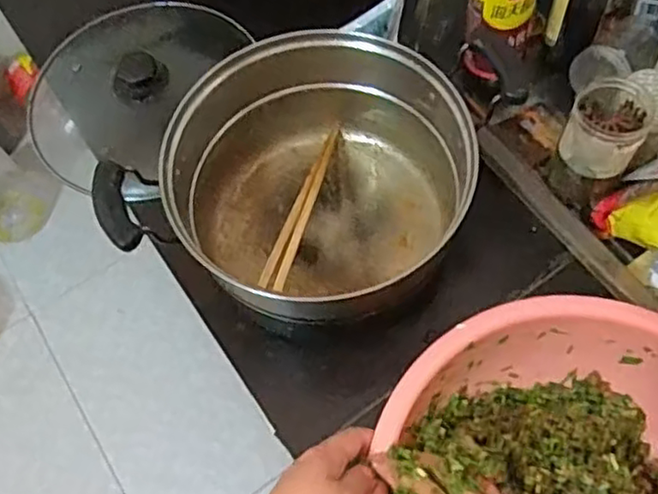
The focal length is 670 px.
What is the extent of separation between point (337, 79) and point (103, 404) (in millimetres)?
1016

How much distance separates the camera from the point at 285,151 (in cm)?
68.7

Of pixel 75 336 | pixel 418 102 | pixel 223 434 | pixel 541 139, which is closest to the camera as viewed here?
pixel 418 102

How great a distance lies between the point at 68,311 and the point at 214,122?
1039mm

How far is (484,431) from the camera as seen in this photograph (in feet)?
1.688

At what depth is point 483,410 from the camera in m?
0.534

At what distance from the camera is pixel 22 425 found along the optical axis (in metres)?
1.380

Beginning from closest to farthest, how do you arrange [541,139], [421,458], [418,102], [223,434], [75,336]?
[421,458]
[418,102]
[541,139]
[223,434]
[75,336]

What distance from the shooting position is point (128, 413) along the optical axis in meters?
1.369

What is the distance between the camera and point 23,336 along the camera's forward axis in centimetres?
145.1

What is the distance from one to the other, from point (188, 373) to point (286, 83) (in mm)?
891

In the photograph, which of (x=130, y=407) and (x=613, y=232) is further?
(x=130, y=407)

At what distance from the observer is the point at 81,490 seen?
132.9 centimetres

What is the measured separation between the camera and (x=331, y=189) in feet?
2.207

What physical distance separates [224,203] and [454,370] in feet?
0.931

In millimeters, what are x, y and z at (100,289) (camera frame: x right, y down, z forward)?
(-509, 95, 1501)

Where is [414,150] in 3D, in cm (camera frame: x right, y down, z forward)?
(8.5, -9.6, 66.7)

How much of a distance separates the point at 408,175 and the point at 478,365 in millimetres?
215

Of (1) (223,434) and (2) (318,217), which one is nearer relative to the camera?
(2) (318,217)

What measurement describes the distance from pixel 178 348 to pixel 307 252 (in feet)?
2.710

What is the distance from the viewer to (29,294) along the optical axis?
1487mm

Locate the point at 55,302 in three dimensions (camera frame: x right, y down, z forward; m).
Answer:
(-0.605, 0.123, 1.488)
